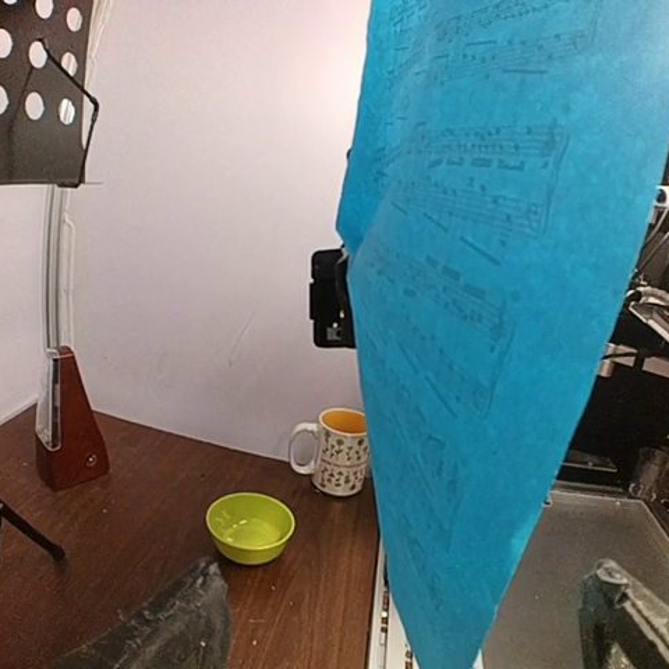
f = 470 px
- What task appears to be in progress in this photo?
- The gripper appears to be handling a blue sheet of printed music, possibly to place it on a music stand.
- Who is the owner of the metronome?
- The photo does not show who owns the metronome, so I cannot tell.
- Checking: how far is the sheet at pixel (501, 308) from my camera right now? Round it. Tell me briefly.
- Roughly 0.09 m.
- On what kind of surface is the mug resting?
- A dark brown wooden surface
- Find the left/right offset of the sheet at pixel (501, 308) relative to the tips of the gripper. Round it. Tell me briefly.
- For the sheet at pixel (501, 308): 0.02 m to the right.
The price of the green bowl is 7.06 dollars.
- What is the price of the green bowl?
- The price of the green bowl is 7.06 dollars.
